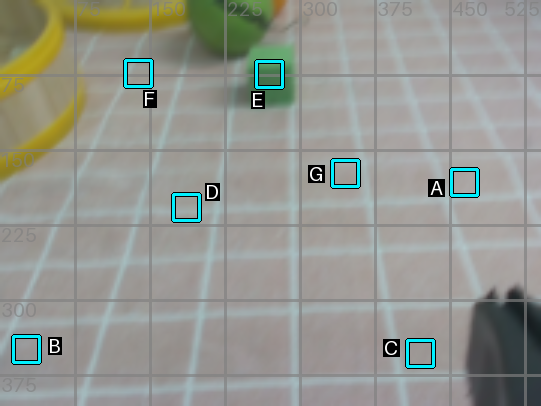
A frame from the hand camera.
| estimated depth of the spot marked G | 342 millimetres |
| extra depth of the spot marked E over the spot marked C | 153 millimetres |
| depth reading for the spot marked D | 330 millimetres |
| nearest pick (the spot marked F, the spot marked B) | the spot marked B |
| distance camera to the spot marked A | 326 millimetres |
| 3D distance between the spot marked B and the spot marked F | 275 millimetres |
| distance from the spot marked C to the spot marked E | 239 millimetres |
